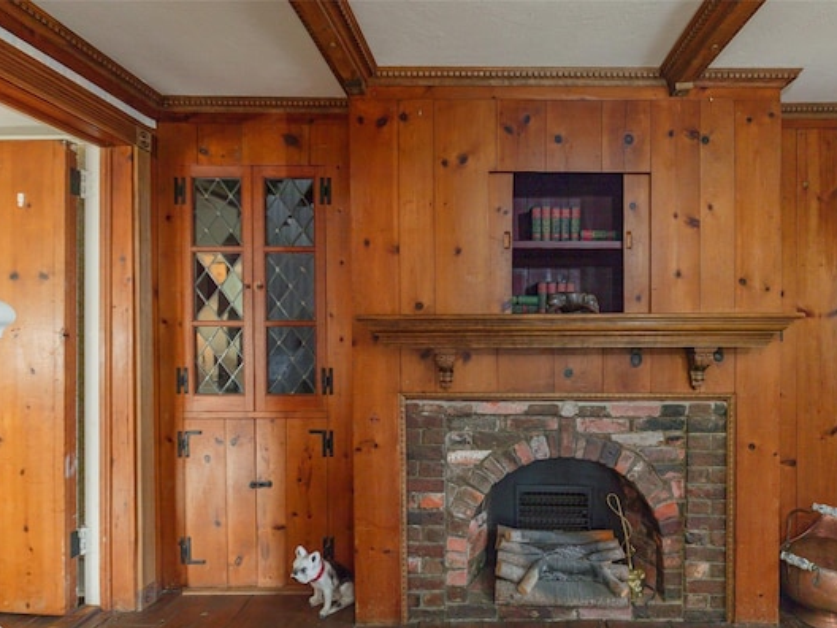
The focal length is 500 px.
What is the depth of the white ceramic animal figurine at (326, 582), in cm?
222.1
